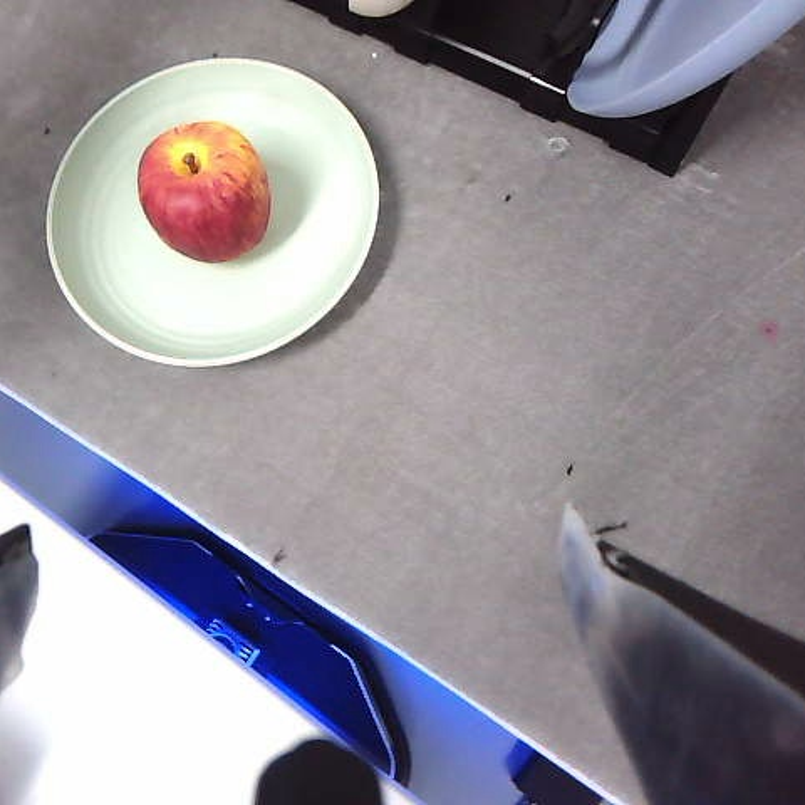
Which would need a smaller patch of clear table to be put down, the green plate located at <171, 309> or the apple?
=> The apple.
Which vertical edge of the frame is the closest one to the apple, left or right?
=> Left.
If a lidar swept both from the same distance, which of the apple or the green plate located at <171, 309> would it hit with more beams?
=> The green plate.
